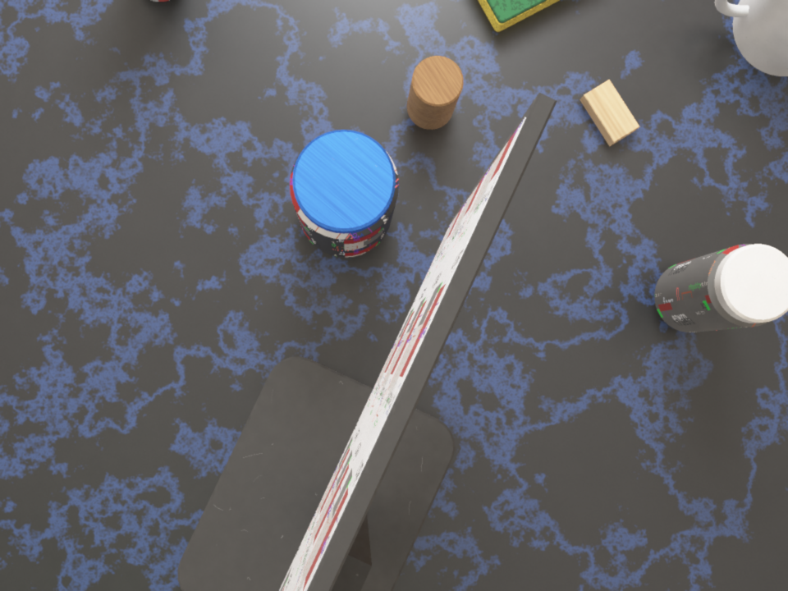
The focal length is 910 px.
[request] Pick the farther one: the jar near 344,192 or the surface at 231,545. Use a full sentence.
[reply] From the camera's viewpoint, the farther of the jar near 344,192 and the surface at 231,545 is the surface at 231,545.
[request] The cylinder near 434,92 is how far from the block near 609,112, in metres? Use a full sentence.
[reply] The distance separating the block near 609,112 and the cylinder near 434,92 is roughly 0.168 meters.
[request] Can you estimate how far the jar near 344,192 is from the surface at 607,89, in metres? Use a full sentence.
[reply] Taking depth into account, the surface at 607,89 and the jar near 344,192 are 0.282 meters apart.
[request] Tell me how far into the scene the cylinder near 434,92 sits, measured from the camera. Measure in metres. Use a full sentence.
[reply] Relative to the camera, the cylinder near 434,92 sits at a depth of 0.723 meters.
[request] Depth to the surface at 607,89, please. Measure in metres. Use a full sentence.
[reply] From the viewpoint of this photo, the surface at 607,89 is 0.790 meters away.
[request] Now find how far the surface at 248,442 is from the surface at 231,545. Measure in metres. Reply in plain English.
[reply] Straight-line distance, the surface at 231,545 to the surface at 248,442: 0.085 meters.
